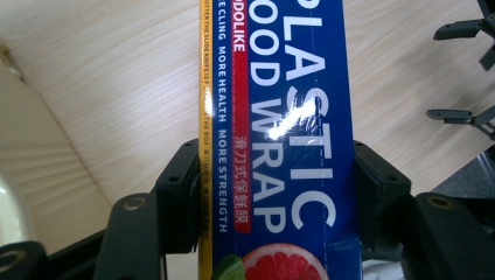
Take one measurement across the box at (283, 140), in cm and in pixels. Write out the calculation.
Actual size ≈ 5.3 cm
Opposite edges: (200, 140), (351, 140)
Apparent size = 351 − 200 = 151 px
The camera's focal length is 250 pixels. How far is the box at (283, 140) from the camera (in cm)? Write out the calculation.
Distance = focal length × actual size ÷ apparent size = 250 × 5.3 ÷ 151 = 8.8 cm
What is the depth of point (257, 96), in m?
0.09
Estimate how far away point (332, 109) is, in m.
0.09
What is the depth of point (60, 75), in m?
0.27
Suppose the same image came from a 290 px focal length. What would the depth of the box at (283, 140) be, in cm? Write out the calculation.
Distance = focal length × actual size ÷ apparent size = 290 × 5.3 ÷ 151 = 10.2 cm
